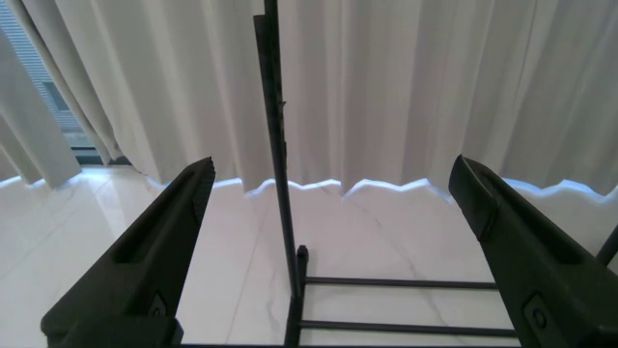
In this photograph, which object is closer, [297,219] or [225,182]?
[297,219]

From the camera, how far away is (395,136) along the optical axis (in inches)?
47.68

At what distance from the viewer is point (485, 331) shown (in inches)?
31.16

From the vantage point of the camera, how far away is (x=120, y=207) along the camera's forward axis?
128.2 centimetres

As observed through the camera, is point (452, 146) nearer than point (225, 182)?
Yes

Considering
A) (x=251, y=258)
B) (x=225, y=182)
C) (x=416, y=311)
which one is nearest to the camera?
(x=416, y=311)

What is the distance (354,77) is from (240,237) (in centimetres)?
69.5

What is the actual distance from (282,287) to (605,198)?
128.8 cm

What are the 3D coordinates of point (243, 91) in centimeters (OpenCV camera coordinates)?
(-23.6, -31.5, 116.2)

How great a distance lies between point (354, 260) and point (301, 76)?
0.661 m

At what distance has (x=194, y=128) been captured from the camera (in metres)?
1.275

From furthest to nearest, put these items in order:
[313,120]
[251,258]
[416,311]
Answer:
1. [313,120]
2. [251,258]
3. [416,311]

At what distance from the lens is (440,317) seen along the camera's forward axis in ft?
2.749

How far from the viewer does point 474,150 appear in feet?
3.902

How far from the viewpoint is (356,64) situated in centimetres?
107.2

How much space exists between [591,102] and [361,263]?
3.179 ft

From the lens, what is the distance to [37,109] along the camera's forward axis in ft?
4.256

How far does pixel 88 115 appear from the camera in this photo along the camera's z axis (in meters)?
1.332

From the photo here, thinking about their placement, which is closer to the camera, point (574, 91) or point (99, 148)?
point (574, 91)

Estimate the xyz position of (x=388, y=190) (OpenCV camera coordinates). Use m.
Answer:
(0.341, 0.062, 1.315)

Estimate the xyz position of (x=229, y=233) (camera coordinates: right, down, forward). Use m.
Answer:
(-0.285, 0.209, 1.145)

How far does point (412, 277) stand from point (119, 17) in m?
1.294

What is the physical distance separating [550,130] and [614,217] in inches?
15.34
